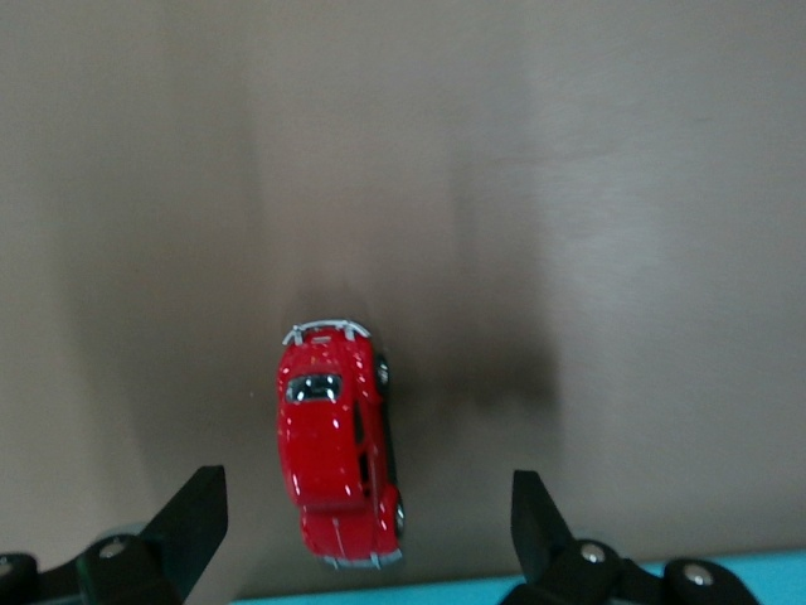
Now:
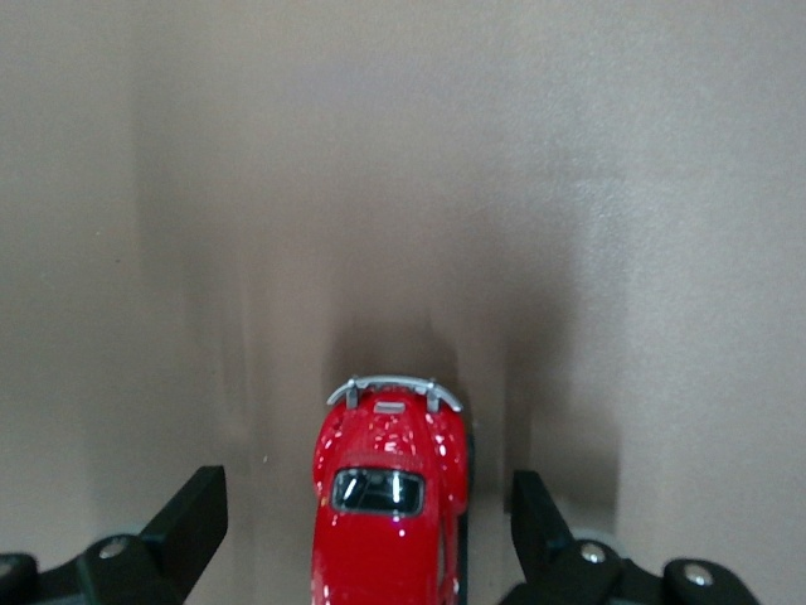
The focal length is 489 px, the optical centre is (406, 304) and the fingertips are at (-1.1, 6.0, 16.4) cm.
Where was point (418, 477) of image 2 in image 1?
[339, 378]
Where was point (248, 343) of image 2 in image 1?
[233, 309]
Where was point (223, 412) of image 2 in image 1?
[218, 365]
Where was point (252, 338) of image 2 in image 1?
[235, 306]
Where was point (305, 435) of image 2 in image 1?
[275, 372]
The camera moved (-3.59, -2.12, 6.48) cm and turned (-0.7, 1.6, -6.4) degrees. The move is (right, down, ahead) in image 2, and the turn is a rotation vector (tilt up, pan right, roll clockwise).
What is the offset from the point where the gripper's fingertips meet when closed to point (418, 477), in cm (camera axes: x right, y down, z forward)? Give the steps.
In image 1: (339, 378)
Lens distortion: small
With the camera's turn undone = (339, 378) rotated by (0.7, -1.6, 6.4) degrees = (318, 364)
Disparity in y = 364 - 477 = -113 px
Pixels from centre = 364 - 304 = 60 px
Depth = (focal length * move down - pixels from centre * move ahead) / disparity = (489 * (-2.12) - 60 * 6.48) / (-113) = (-1036.68 - 388.8) / (-113) = -1425.48 / (-113) = 12.6 cm
Right of the camera = (x - centre x) * depth / focal length = (418 - 406) * 12.6 / 489 = 0.3 cm
Down from the camera = (y - centre y) * depth / focal length = (477 - 304) * 12.6 / 489 = 4.5 cm
From the fingertips = (right, down, depth) - fingertips = (0.3, 4.5, 12.6) - (-1.1, 6.0, 16.4) = (1.4, -1.5, -3.8) cm
Between the fingers? no
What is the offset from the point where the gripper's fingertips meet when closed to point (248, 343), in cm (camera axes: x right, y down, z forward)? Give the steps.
In image 1: (233, 309)
Lens distortion: small
With the camera's turn undone = (233, 309) rotated by (0.7, -1.6, 6.4) degrees = (218, 283)
Disparity in y = 283 - 343 = -60 px
Pixels from centre = 283 - 304 = -21 px
Depth = (focal length * move down - pixels from centre * move ahead) / disparity = (489 * (-2.12) - (-21) * 6.48) / (-60) = (-1036.68 - (-136.08)) / (-60) = -900.6 / (-60) = 15.0 cm
Right of the camera = (x - centre x) * depth / focal length = (248 - 406) * 15.0 / 489 = -4.8 cm
Down from the camera = (y - centre y) * depth / focal length = (343 - 304) * 15.0 / 489 = 1.2 cm
From the fingertips = (right, down, depth) - fingertips = (-4.8, 1.2, 15.0) - (-1.1, 6.0, 16.4) = (-3.7, -4.8, -1.4) cm
Between the fingers? no
